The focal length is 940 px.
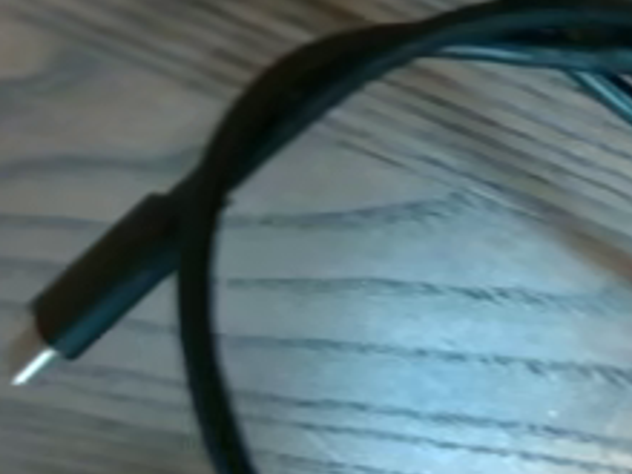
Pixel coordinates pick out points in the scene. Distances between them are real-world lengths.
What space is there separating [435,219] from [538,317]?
0.086 ft

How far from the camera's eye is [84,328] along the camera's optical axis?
0.406 feet

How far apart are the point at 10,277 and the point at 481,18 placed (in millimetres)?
100

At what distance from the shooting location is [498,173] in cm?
15.4

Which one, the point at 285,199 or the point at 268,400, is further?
the point at 268,400

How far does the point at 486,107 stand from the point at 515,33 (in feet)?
0.058

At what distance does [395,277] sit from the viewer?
16.7cm

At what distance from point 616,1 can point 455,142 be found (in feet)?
0.111

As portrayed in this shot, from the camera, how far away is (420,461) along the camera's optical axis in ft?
0.605

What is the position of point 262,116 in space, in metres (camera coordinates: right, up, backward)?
(-0.006, 0.015, -0.124)

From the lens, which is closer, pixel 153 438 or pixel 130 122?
pixel 130 122

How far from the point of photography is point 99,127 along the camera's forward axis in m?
0.166

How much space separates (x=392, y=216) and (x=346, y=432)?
4.8 centimetres

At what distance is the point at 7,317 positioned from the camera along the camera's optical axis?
0.617ft

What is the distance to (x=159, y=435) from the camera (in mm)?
194

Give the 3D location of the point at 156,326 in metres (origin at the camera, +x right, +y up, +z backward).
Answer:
(-0.028, -0.017, -0.182)

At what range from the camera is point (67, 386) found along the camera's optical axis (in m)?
0.193

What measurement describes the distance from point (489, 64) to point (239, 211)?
0.050 m

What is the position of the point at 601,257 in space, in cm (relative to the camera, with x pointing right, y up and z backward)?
(4.9, -0.3, -15.6)

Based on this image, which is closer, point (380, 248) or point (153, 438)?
point (380, 248)

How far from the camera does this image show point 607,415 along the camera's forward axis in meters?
0.170
